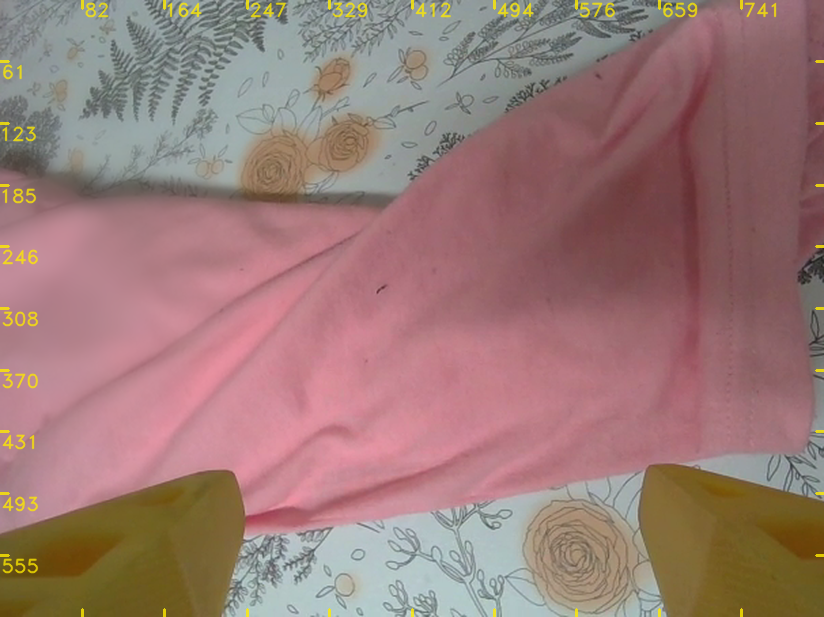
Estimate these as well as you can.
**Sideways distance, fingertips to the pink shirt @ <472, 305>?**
Right 14 mm

